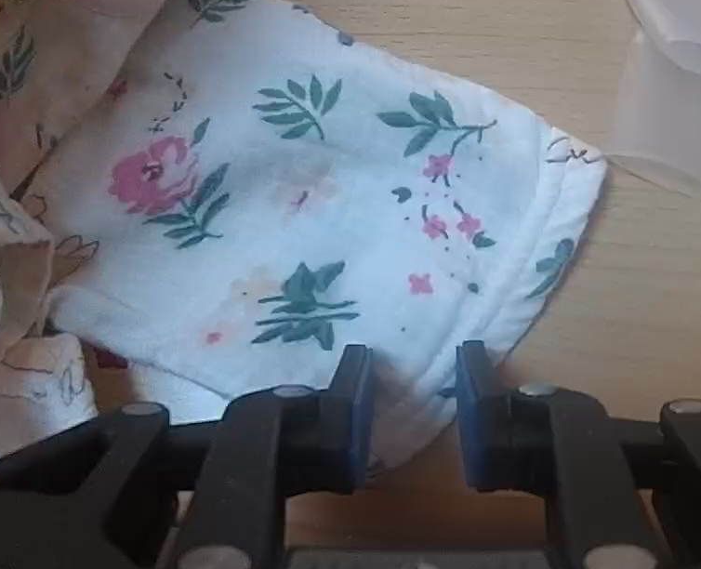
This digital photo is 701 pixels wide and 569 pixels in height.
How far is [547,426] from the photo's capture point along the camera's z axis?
0.301 feet

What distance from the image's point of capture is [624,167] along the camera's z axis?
174 millimetres

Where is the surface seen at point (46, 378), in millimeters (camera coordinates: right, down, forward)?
(-74, 24, 156)

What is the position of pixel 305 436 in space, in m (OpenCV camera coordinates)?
(-0.007, 0.022, 0.097)

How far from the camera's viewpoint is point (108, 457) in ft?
0.263

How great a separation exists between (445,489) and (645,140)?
108mm

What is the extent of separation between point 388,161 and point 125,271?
79mm

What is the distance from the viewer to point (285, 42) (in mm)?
190

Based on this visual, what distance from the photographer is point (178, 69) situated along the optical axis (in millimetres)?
194

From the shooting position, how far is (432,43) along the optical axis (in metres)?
0.189

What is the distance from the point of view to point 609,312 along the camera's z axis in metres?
0.170

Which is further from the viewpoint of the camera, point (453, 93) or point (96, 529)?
point (453, 93)

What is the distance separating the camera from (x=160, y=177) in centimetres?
18.6

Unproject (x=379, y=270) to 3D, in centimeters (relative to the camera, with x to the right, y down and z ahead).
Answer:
(0.8, -0.4, 17.8)

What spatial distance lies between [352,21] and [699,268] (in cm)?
12.2

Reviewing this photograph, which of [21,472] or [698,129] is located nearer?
[21,472]

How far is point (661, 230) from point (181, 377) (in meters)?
0.133

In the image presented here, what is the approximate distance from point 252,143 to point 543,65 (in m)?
0.085

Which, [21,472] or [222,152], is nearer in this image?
[21,472]

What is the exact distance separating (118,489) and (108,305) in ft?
0.389

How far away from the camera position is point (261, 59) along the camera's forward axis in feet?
0.621
